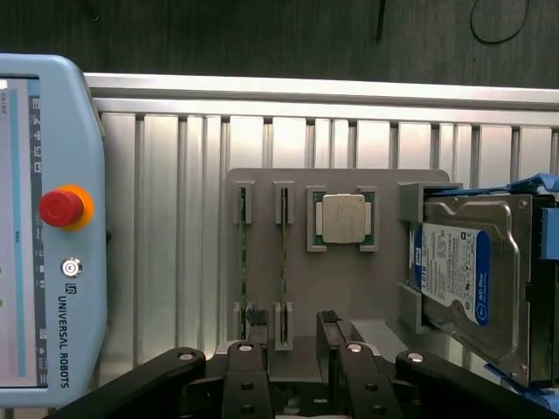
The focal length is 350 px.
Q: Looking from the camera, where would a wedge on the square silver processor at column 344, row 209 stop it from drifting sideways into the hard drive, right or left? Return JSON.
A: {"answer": "right"}
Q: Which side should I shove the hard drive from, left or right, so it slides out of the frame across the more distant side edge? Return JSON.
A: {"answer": "right"}
